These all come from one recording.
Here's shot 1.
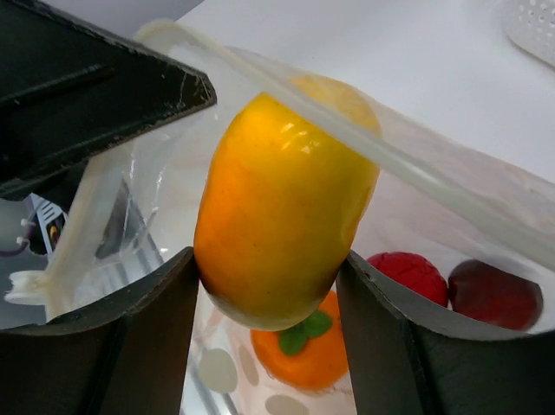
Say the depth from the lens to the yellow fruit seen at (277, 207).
I'd say 99mm.
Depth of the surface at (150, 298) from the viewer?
89mm.
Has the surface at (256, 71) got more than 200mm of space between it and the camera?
yes
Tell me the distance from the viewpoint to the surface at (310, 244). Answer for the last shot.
About 106mm.
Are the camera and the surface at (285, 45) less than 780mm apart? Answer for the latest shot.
yes
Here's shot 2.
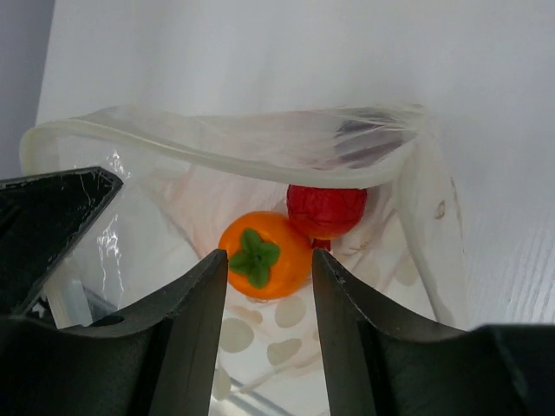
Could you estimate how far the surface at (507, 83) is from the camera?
Roughly 256mm from the viewpoint.
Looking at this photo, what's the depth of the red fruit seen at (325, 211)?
Close to 265mm.
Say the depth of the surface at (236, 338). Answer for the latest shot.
About 367mm from the camera.
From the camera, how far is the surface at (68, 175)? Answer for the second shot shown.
The surface at (68, 175) sits about 135mm away.
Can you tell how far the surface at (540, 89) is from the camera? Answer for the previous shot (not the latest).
Its depth is about 338mm.
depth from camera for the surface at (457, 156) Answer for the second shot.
It's 270mm away.
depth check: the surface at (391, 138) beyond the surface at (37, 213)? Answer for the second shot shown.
yes
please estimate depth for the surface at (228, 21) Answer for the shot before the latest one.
536mm or so.
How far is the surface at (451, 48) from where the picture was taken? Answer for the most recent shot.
Estimated at 273mm.
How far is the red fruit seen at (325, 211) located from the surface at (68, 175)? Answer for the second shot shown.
I get 178mm.
